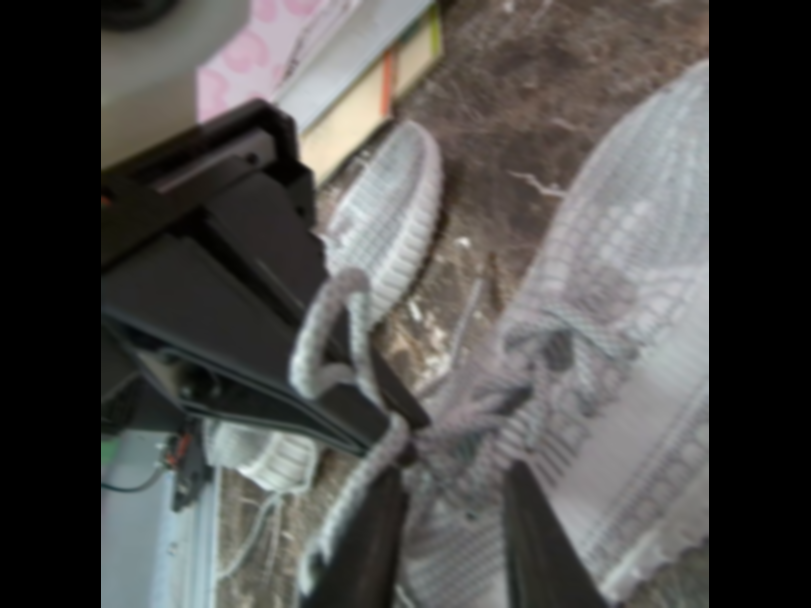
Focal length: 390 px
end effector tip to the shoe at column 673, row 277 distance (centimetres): 8.5
